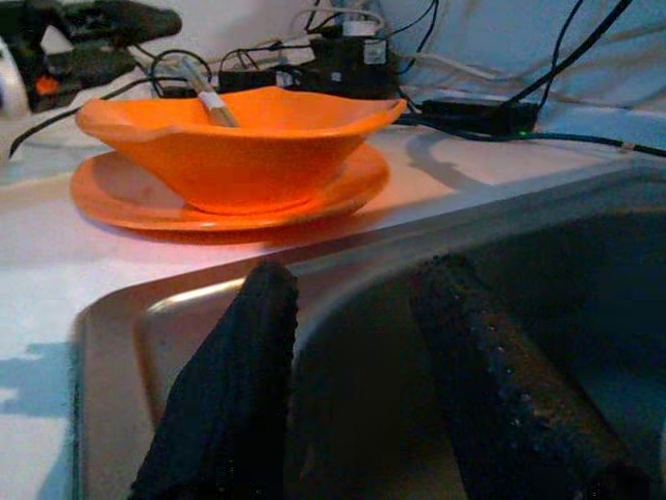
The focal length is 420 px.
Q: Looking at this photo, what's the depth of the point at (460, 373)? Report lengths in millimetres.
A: Depth: 75mm.
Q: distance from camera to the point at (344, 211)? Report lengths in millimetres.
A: It's roughly 238mm from the lens.
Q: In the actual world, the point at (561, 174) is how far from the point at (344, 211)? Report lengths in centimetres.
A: Looks like 21.2cm.
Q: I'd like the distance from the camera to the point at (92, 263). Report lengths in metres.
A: Its depth is about 0.210m.
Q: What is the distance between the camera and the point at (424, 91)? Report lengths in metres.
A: Close to 0.616m.
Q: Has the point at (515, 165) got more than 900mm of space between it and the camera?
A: Nope
